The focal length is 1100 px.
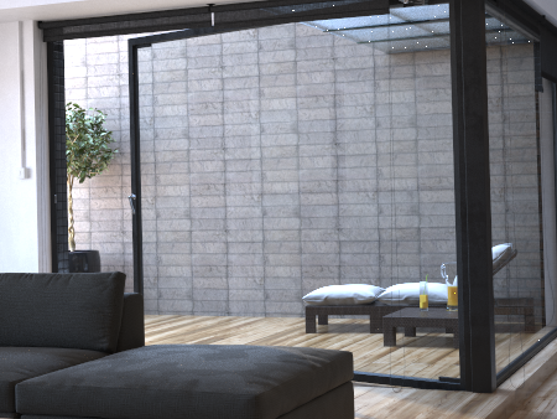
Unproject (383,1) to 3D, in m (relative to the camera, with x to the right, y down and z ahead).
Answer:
(0.54, -1.06, 5.57)

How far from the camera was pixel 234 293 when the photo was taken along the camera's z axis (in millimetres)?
6566

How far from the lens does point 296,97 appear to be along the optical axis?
6.21 m

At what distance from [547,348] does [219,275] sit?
209 centimetres

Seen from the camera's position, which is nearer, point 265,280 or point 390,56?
point 390,56

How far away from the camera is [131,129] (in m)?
7.07

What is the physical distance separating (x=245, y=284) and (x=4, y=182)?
153 centimetres

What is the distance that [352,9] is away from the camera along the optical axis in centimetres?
564

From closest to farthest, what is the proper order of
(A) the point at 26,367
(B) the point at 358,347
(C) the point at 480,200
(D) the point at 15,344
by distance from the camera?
1. (A) the point at 26,367
2. (D) the point at 15,344
3. (C) the point at 480,200
4. (B) the point at 358,347

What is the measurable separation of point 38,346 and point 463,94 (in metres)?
2.37

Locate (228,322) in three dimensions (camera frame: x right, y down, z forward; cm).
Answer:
(-30, 68, 660)

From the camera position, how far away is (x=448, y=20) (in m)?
5.55

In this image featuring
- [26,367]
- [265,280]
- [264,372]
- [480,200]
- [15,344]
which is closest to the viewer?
[264,372]

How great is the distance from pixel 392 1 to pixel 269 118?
106cm

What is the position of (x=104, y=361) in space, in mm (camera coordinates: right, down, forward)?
(-697, 607, 4444)

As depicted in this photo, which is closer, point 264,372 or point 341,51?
point 264,372

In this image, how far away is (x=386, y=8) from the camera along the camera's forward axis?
5563mm

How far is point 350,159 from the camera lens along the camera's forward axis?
19.6ft

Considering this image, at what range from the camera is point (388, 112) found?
19.1 ft

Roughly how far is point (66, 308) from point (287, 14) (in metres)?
1.98

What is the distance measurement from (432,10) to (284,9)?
2.58 feet

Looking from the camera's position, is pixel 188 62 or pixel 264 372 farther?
pixel 188 62

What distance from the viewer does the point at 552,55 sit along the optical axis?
23.2 feet
